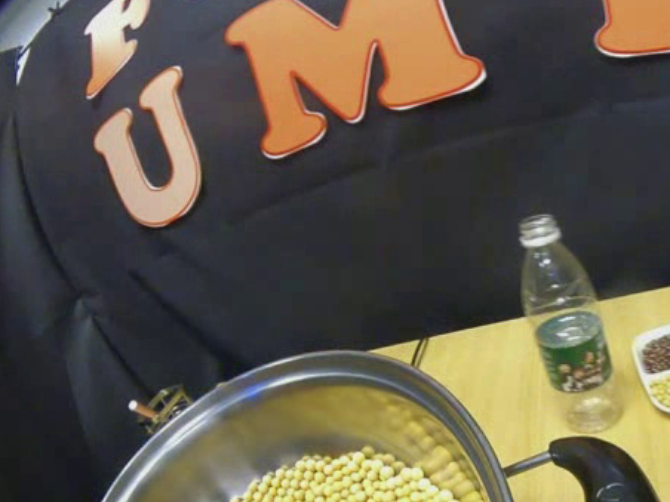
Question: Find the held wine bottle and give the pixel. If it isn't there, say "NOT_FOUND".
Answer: NOT_FOUND

Question: Give the depth of the plastic bottle relative to the camera. Round it. If it isn't there, say "NOT_FOUND".
Answer: 0.33 metres or so.

Question: For this image, is the camera closer to the spot at (x=396, y=225) or not, when compared with the spot at (x=654, y=91)? (Y/N)
Answer: N

